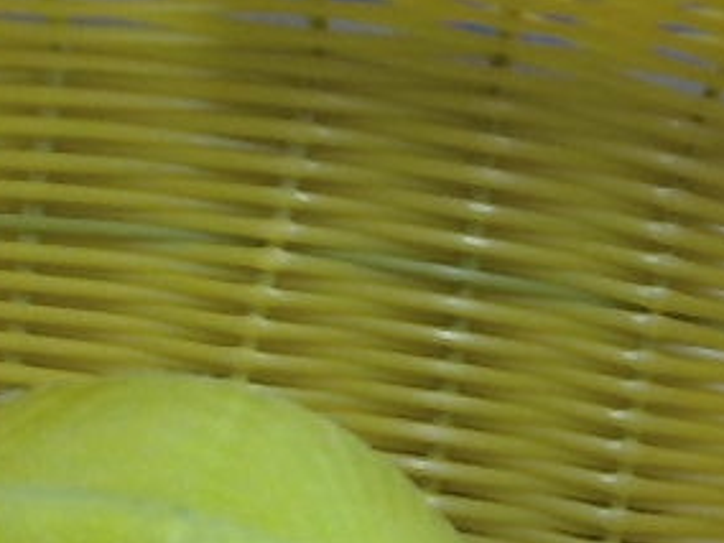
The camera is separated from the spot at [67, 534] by 11.1 centimetres.
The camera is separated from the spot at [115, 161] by 19.6 centimetres.
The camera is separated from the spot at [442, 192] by 19.4 centimetres.
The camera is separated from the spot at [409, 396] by 19.4 centimetres.
